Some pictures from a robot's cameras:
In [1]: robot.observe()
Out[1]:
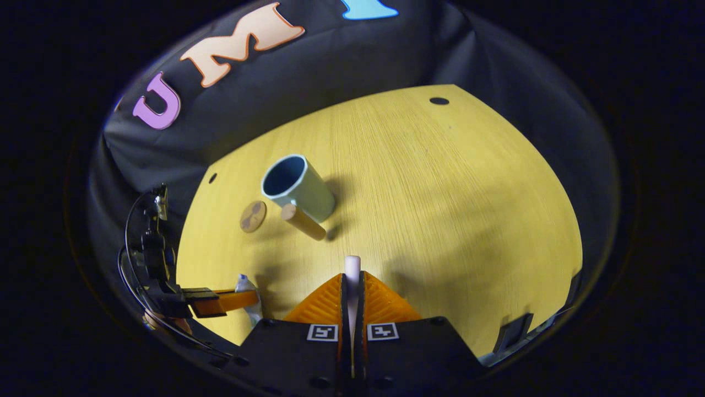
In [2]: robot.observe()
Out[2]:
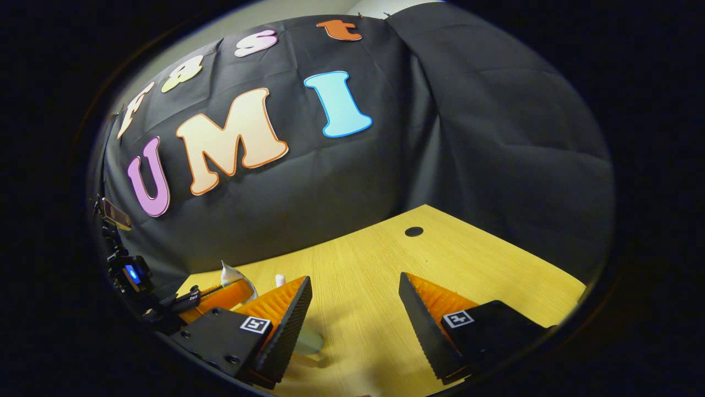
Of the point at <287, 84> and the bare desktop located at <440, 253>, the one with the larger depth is the point at <287, 84>.
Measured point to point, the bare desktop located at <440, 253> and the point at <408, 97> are 611mm apart.
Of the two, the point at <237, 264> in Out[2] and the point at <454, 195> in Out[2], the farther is the point at <454, 195> in Out[2].
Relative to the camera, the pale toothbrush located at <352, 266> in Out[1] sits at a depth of 139mm.
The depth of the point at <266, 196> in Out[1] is 205mm.
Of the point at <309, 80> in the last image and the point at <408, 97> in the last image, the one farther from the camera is the point at <408, 97> in the last image.
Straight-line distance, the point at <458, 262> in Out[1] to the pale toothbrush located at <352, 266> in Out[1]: 135mm.
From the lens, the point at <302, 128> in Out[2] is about 480mm away.
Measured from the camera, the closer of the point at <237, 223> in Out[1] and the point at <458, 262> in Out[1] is the point at <458, 262> in Out[1].
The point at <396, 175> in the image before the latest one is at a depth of 270mm.
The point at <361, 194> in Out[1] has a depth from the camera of 274mm.
